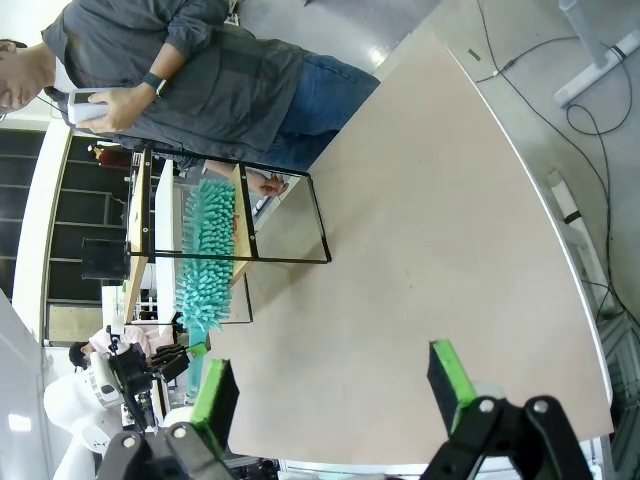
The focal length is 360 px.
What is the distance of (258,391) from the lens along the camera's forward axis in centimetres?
91.5

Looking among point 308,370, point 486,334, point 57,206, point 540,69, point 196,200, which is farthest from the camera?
point 57,206

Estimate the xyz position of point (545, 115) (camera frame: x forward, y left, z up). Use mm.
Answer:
(1058, -815, 478)

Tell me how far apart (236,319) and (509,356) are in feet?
2.740

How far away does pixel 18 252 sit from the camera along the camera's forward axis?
4.460 m

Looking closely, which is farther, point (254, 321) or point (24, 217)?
point (24, 217)

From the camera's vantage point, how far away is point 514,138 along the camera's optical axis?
1.172 m

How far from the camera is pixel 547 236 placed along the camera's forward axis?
33.8cm

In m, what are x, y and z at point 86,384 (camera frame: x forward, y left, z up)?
(0.514, 0.421, -0.246)

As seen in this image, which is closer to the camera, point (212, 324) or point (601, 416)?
point (601, 416)

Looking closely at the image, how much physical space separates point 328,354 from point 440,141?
1.408 ft

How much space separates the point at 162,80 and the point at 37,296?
5.816 metres

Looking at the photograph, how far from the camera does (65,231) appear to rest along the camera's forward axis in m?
5.160

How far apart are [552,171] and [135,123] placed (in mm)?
1280

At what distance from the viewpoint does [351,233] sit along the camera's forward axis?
24.49 inches

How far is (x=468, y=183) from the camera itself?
43.0cm

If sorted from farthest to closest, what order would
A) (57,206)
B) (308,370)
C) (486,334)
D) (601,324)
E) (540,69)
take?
(57,206) > (540,69) > (601,324) > (308,370) > (486,334)

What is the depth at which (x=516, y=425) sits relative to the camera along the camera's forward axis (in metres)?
0.084

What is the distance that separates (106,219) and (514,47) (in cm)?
656.4

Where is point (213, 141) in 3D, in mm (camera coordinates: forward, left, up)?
(824, 262, 259)

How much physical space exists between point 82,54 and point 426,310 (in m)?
0.841

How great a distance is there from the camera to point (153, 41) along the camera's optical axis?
24.42 inches

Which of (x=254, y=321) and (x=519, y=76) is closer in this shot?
(x=254, y=321)
